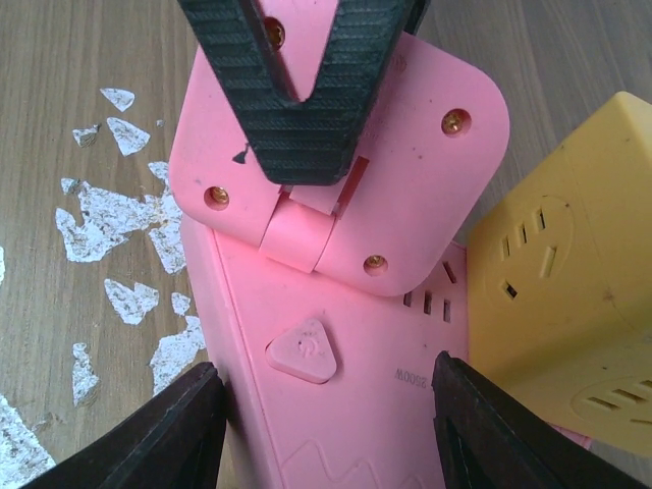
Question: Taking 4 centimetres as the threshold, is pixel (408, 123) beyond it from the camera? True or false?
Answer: true

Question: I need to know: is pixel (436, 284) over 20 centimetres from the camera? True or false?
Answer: false

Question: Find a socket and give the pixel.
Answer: (346, 428)

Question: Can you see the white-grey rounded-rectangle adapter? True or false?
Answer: false

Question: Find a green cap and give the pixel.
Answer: can't see any green cap

